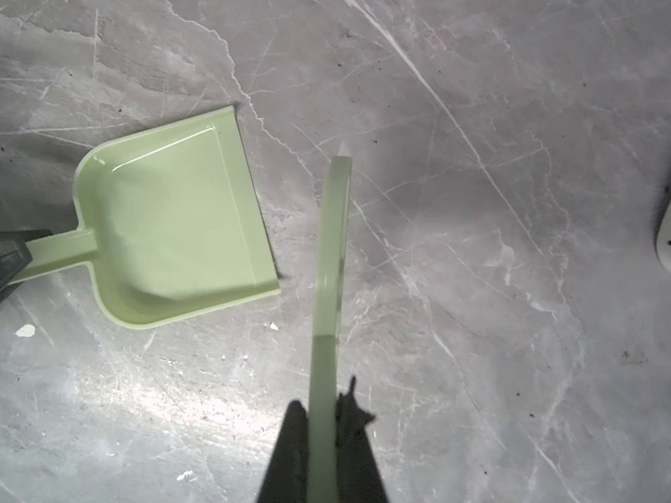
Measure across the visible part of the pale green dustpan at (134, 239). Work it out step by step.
Physical span ≈ 12.8 cm
Edge pixels: (108, 141), (157, 324)
Span in the image = √((157 - 108)² + (324 - 141)²) = 189 px
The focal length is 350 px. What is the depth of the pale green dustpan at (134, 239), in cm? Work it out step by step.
Depth = focal length · physical span / span in the image = 350 · 12.8 / 189 = 23.7 cm
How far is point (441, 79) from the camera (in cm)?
26.7
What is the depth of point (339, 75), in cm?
26.6
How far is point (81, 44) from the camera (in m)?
0.266
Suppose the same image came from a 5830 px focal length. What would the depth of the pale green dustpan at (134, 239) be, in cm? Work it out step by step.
Depth = focal length · physical span / span in the image = 5830 · 12.8 / 189 = 394.8 cm
